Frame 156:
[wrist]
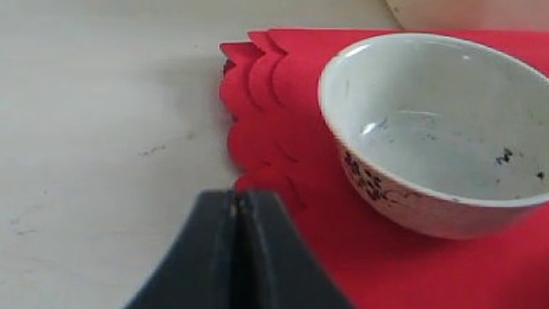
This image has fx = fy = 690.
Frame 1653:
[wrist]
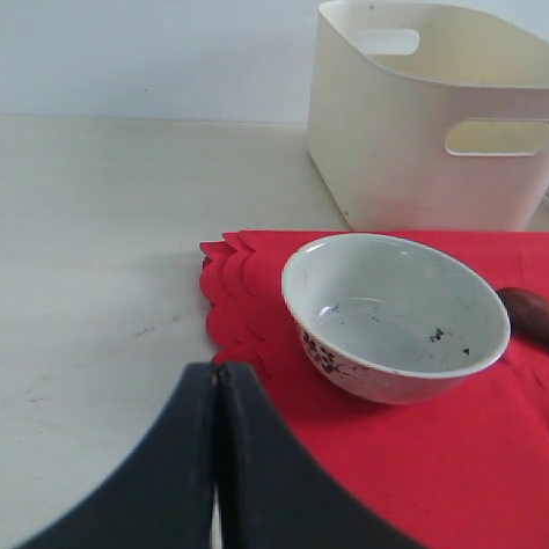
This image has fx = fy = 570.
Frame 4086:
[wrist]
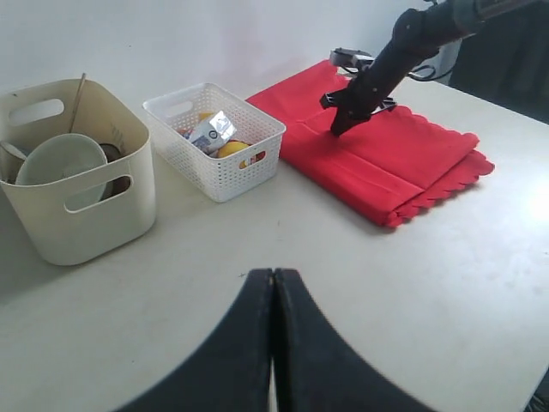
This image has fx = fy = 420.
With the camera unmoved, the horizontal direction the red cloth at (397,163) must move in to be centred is left.
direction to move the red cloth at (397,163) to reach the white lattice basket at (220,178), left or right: left
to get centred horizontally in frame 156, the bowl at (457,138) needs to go left.
